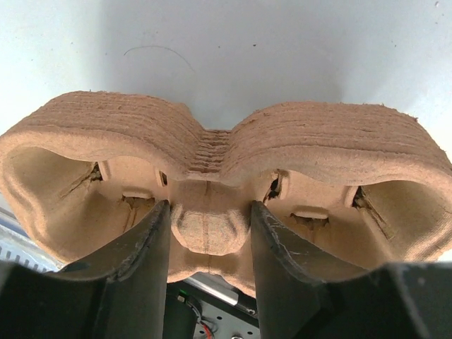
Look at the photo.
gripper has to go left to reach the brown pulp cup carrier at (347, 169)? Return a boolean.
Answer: false
